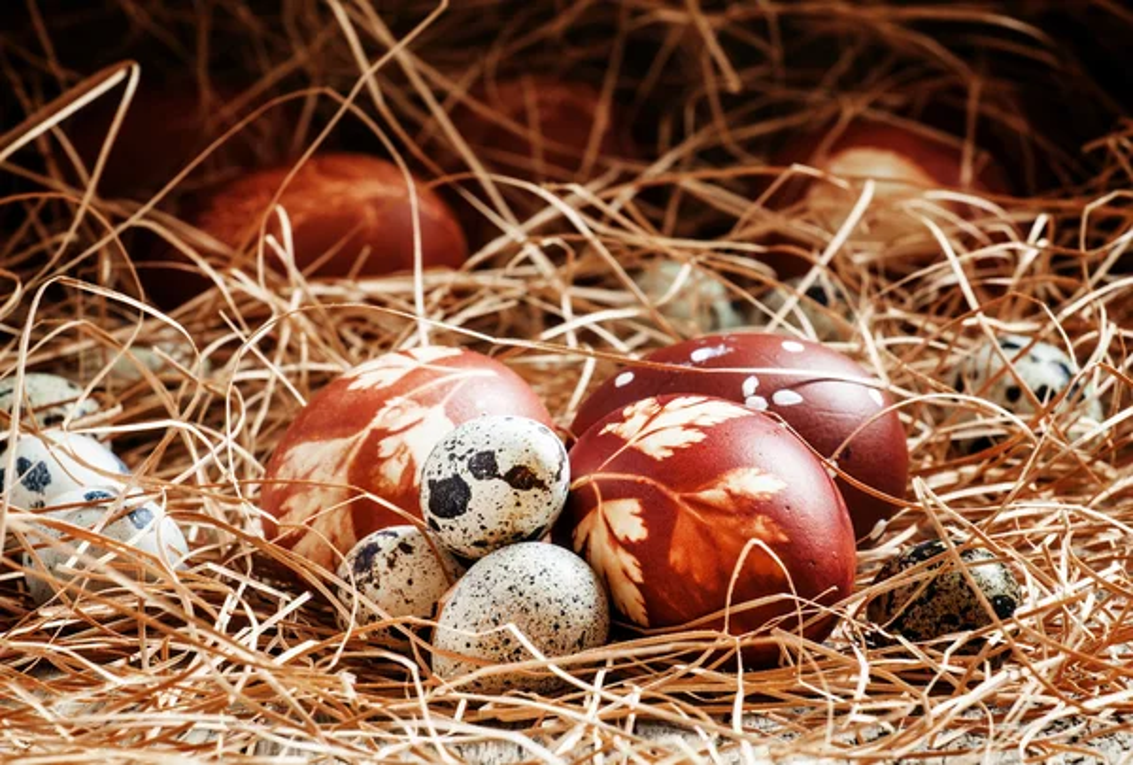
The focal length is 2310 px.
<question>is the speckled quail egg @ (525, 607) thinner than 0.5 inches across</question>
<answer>No.</answer>
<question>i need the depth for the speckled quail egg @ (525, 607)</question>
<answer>Approximately 14.0 inches.</answer>
